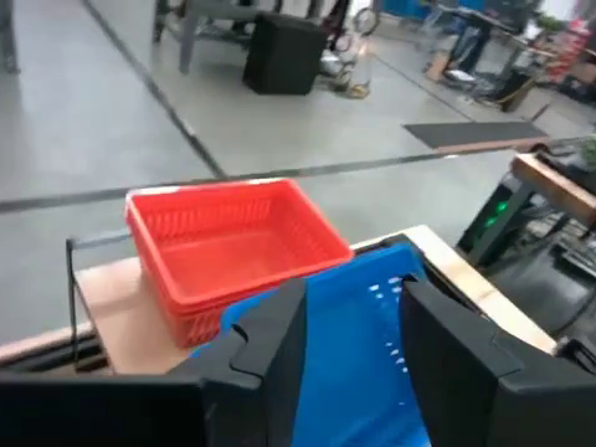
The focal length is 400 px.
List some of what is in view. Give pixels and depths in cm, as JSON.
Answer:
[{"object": "blue basket", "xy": [356, 335], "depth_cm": 28.5}]

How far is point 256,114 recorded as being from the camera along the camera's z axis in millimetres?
2859

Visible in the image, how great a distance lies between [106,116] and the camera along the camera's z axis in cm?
233.6

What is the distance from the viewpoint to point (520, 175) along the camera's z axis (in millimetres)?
1412

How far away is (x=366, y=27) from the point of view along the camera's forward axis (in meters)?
3.830

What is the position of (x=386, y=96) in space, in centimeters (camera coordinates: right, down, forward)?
(88.1, -125.8, 393.5)

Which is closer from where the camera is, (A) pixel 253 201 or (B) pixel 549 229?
(A) pixel 253 201

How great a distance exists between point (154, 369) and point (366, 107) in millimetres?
3576

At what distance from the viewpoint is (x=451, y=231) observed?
2.373 metres

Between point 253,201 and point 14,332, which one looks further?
point 14,332

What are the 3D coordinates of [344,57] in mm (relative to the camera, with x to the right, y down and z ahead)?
(436, -1538, 3715)

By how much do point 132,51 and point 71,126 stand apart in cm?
120.5

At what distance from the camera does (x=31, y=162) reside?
1.894 meters

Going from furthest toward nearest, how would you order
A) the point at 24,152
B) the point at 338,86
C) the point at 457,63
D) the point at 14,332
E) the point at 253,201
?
the point at 457,63
the point at 338,86
the point at 24,152
the point at 14,332
the point at 253,201

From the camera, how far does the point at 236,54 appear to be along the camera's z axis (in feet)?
11.827

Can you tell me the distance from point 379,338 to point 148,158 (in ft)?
6.836

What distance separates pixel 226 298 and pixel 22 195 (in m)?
1.824

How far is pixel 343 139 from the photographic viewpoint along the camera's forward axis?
293.5 cm
